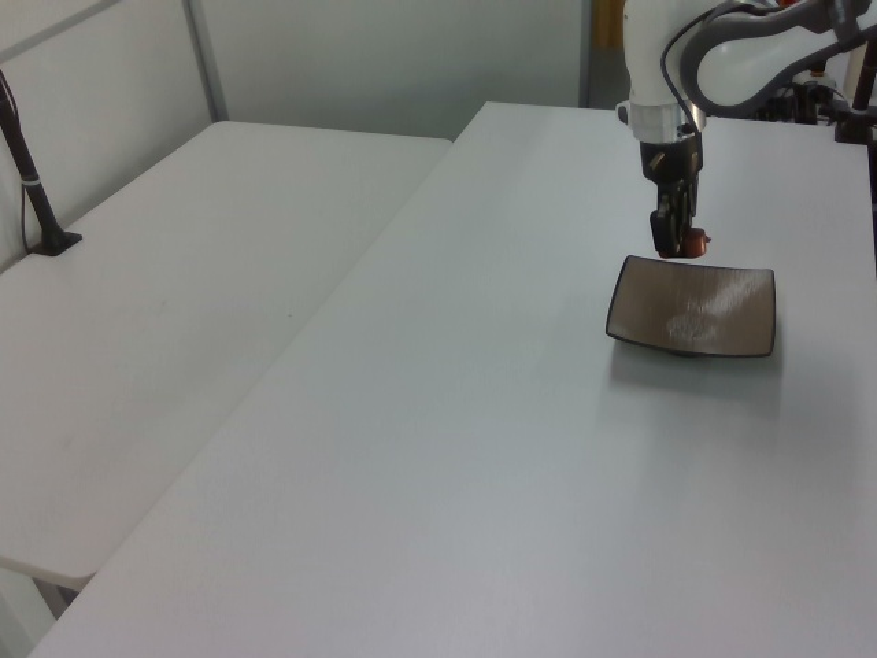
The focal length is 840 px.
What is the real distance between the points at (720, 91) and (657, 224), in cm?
22.4
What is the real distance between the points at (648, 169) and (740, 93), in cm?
20.1
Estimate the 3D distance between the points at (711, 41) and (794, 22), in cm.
7.8
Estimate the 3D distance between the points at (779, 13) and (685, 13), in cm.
10.3
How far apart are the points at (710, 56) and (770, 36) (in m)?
0.059
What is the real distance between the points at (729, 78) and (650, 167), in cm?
20.5
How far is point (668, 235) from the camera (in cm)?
109.0
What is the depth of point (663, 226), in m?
1.069
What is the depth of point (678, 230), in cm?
109.5
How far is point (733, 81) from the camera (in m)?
0.859
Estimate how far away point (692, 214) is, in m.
1.134
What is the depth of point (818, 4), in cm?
81.4
